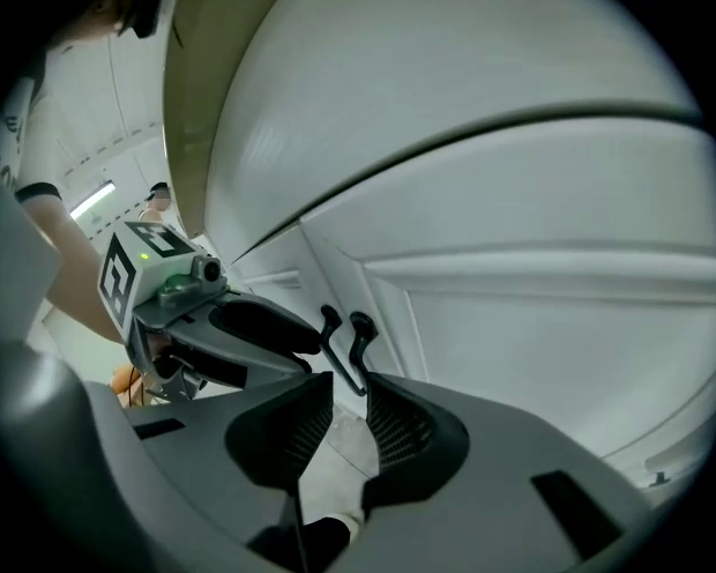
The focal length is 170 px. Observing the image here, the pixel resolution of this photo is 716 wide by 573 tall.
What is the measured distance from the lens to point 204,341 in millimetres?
91

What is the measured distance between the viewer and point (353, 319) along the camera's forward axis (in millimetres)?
117

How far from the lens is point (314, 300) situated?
0.14 m

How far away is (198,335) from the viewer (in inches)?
3.57

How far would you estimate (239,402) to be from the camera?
5.6cm

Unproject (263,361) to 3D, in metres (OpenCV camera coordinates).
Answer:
(-0.058, 0.046, 0.095)

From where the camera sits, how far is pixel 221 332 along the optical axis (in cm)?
10.3

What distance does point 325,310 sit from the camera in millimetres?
134

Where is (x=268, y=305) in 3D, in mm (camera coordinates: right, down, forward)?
(-90, 19, 162)

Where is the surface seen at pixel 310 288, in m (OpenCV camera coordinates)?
(-0.038, 0.001, 0.137)

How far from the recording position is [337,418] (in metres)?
0.59

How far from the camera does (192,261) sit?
123 mm
